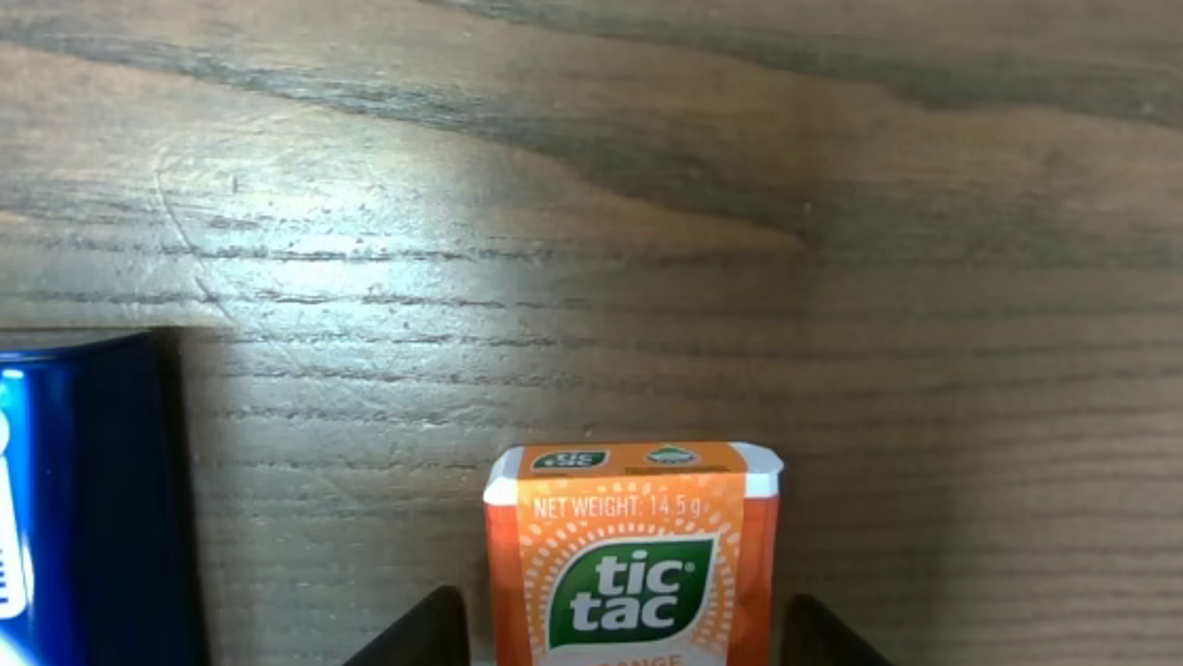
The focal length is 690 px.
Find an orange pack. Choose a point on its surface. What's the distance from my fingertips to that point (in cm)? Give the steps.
Where the fingertips would meet: pixel (612, 636), depth ≈ 9.6 cm
Orange pack: pixel (632, 525), depth ≈ 8.9 cm
Ahead = object depth - fingertip depth = 8.9 - 9.6 = -0.7 cm
Right of the fingertips ≈ 0.3 cm
Down from the fingertips ≈ -1.7 cm
Distance = √(ahead² + right² + down²) = √((-0.7)² + 0.3² + (-1.7)²) = 1.9 cm
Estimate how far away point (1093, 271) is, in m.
0.108
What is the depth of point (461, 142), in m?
0.094
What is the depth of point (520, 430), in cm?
10.3
